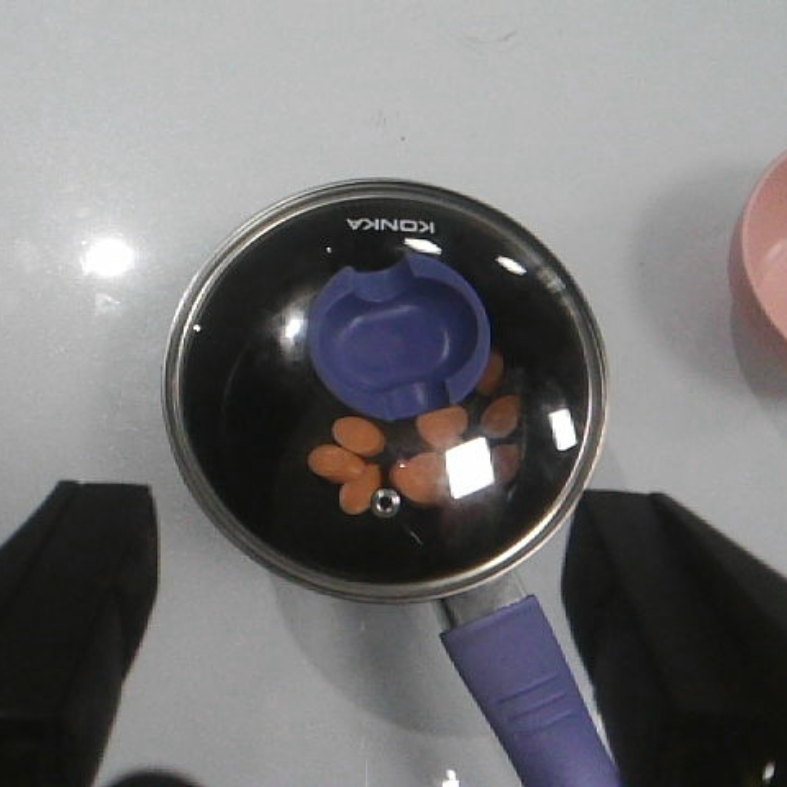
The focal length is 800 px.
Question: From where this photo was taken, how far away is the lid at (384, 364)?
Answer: 27.0 centimeters

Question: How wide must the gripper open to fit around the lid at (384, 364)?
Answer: 17.0 centimeters

